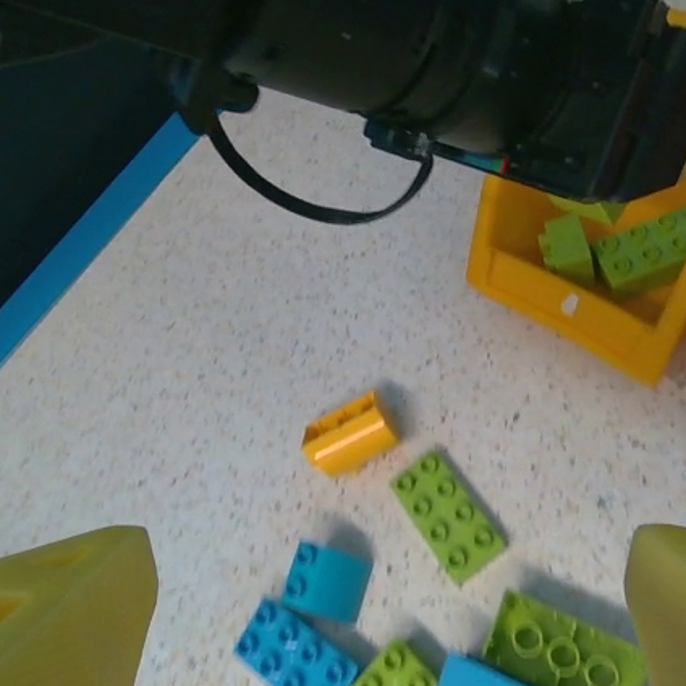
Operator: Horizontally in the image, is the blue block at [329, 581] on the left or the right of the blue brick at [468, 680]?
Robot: left
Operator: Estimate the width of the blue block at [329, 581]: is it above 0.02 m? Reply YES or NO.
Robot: YES
